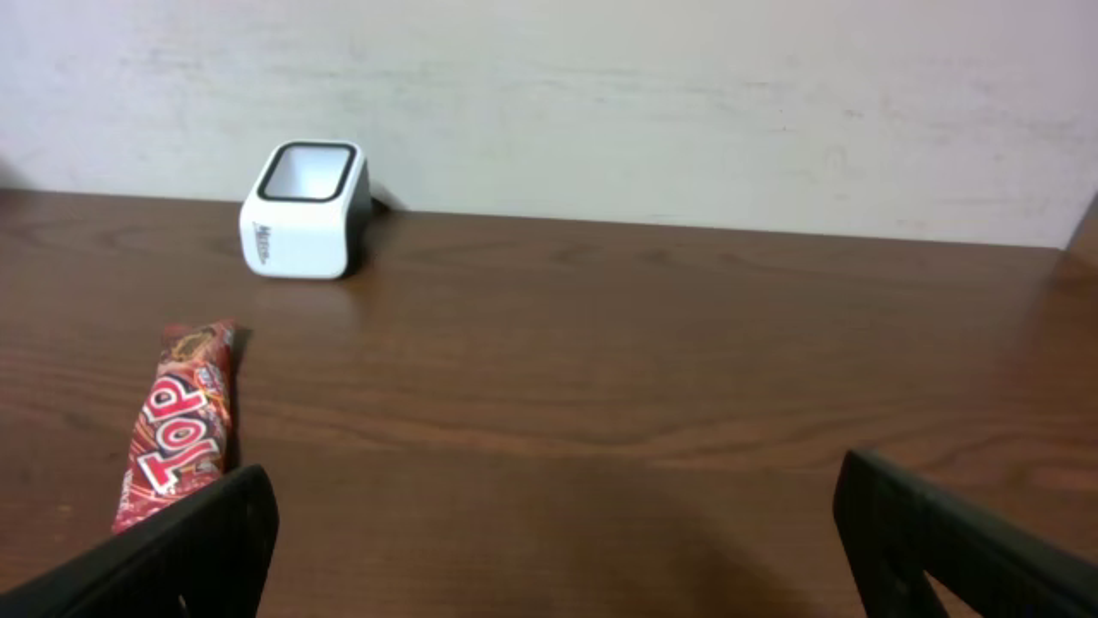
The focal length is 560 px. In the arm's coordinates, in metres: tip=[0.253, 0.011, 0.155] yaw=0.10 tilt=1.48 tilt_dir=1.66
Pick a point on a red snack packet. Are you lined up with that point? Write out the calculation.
Red snack packet: pixel (184, 423)
Going straight down, the gripper lands: below the image
Offset right in the image ≈ -0.193 m
Offset up in the image ≈ 0.166 m
Image right, in the arm's axes = (cos(yaw), sin(yaw)) = (cos(0.10), sin(0.10)) = (0.995, 0.100)
Image up, in the arm's axes = (-sin(yaw), cos(yaw)) = (-0.100, 0.995)
Move = offset right × image right + offset up × image up = -0.193 × (0.995, 0.100) + 0.166 × (-0.100, 0.995) = (-0.209, 0.146) m
Goal = tip + move = (0.253, 0.011) + (-0.209, 0.146) = (0.044, 0.157) m
Distance to move = √((-0.209)² + 0.146²) = 0.255 m
Lined up (within 0.02 m)? 0.255 ≥ 0.02, so no
